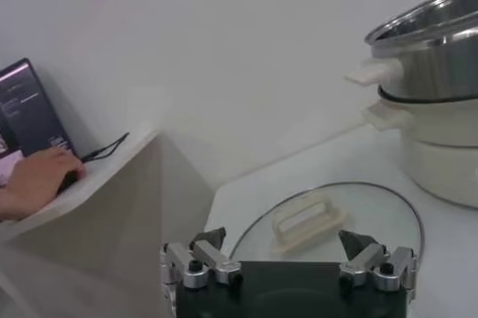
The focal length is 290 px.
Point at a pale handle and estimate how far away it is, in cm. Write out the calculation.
Position in the image: (379, 70)
Edge pixels: (345, 78), (401, 64)
Size in the image = √((401 - 345)² + (78 - 64)²) = 58 px
Physical size ≈ 6.9 cm
Distance from the camera = focal length · physical size / size in the image = 290 · 6.9 / 58 = 34.5 cm
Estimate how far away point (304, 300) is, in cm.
13.3
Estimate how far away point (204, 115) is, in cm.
69.3
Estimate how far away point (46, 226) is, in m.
0.811
